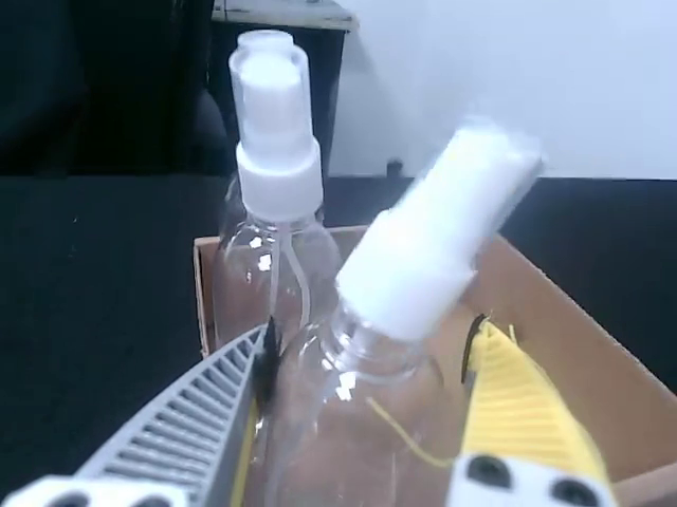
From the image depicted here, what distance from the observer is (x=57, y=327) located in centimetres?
25.4

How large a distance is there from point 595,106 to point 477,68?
38.1cm

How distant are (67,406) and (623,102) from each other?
2.963 feet

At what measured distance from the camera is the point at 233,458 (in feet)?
0.30

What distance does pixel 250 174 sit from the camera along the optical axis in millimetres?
136

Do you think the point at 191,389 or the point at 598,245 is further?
the point at 598,245

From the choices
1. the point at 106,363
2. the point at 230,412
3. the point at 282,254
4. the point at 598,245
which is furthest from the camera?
the point at 598,245

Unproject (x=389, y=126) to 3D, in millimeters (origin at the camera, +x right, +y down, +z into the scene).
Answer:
(213, -417, 1643)

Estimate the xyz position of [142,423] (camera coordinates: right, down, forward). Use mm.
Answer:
(-33, 31, 87)

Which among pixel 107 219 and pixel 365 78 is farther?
pixel 365 78

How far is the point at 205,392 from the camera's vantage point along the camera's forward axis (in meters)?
0.10

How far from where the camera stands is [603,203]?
47.1 centimetres

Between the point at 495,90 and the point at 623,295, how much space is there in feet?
2.91

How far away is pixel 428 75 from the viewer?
1.40 meters

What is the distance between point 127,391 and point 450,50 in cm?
128.0

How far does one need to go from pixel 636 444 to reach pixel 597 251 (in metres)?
0.24

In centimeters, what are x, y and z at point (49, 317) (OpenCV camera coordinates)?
(-14.9, 3.7, 25.9)

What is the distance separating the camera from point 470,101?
1218 mm

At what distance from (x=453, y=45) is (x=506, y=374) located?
1.32 meters

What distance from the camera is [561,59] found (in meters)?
0.92

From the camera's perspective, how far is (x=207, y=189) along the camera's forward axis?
39.9cm

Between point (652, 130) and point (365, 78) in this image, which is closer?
point (652, 130)

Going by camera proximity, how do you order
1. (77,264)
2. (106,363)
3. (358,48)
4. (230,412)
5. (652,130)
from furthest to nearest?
(358,48), (652,130), (77,264), (106,363), (230,412)
